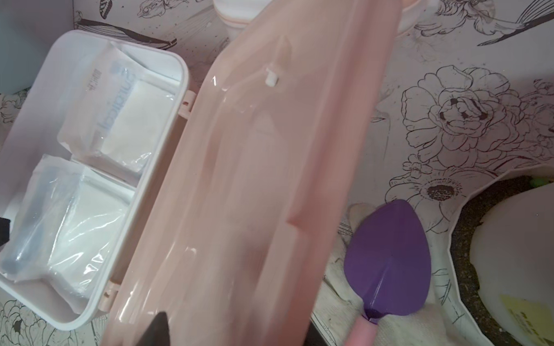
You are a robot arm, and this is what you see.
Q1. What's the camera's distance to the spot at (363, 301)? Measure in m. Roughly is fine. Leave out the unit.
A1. 0.27

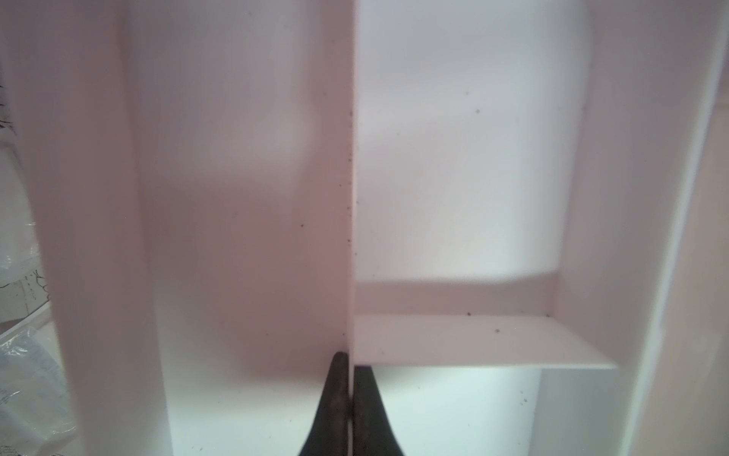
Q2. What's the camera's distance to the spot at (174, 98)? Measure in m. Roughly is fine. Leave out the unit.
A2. 0.08

